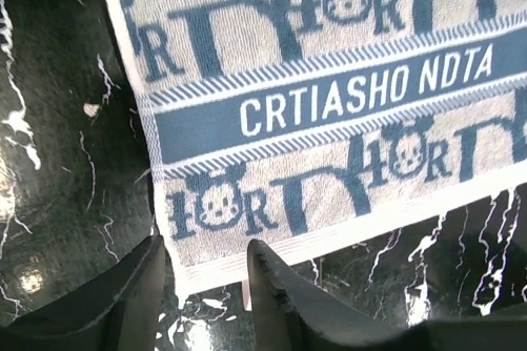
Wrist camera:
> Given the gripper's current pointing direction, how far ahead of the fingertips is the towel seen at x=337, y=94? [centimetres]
8.7
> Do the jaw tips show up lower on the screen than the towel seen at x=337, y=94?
yes
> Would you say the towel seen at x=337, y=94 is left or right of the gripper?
right
